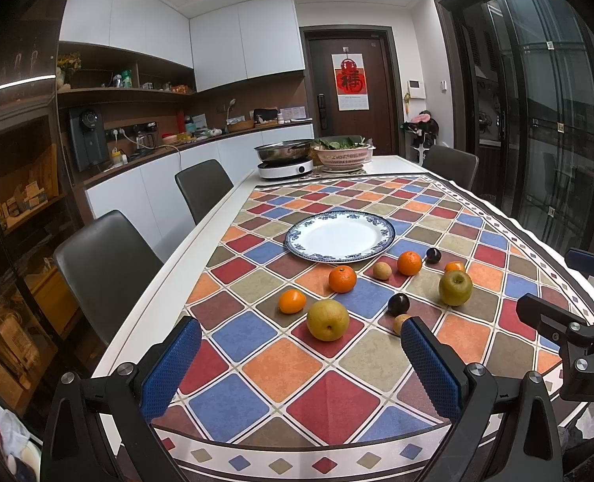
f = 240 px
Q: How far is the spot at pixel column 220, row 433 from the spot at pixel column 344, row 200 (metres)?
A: 0.622m.
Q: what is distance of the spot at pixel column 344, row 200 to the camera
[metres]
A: 0.675m.
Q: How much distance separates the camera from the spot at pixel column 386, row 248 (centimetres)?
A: 40.0cm.
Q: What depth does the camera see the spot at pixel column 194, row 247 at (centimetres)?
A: 54.1cm.
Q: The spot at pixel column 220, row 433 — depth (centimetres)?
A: 17.0cm.
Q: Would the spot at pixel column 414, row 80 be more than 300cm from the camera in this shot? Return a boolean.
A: False
